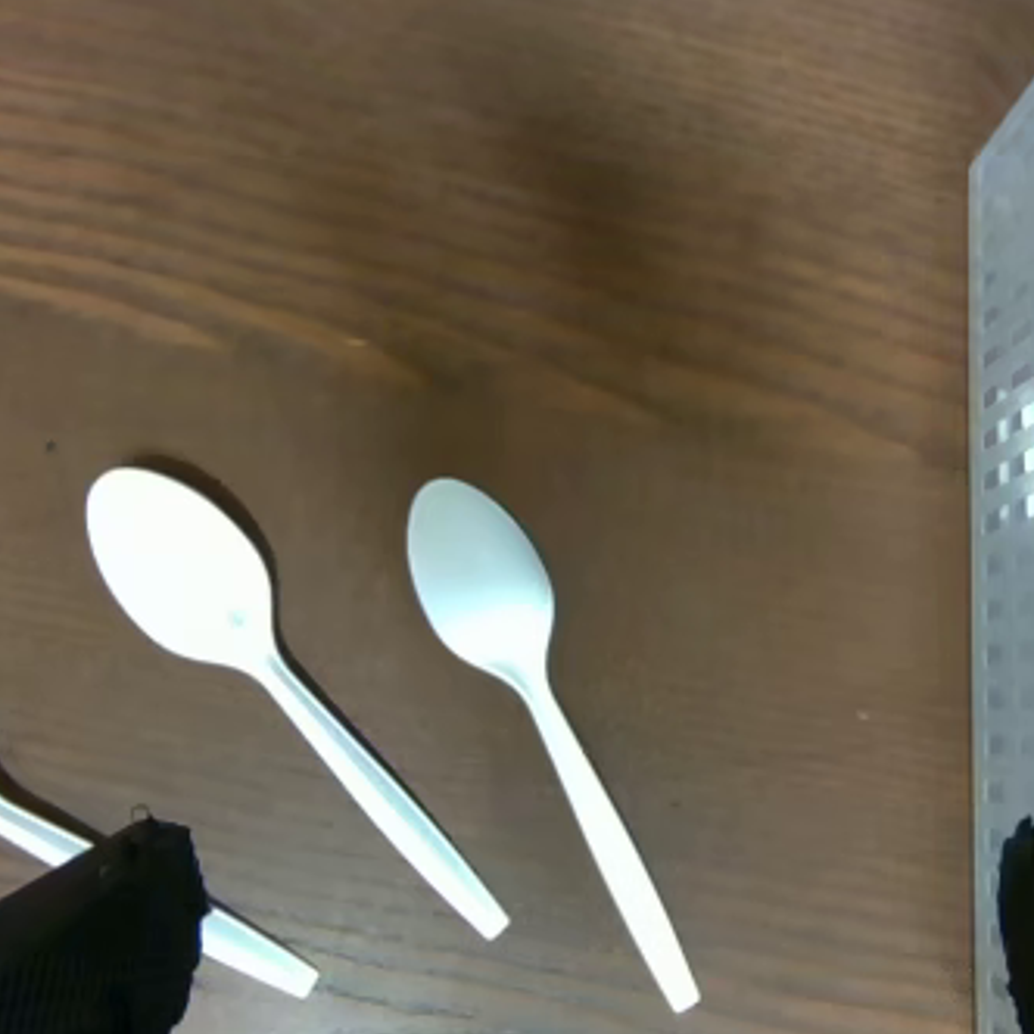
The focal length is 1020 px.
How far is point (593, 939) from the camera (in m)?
0.291
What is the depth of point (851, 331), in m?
0.337
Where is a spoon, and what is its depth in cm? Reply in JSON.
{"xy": [474, 565], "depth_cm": 30.1}
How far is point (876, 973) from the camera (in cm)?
29.9
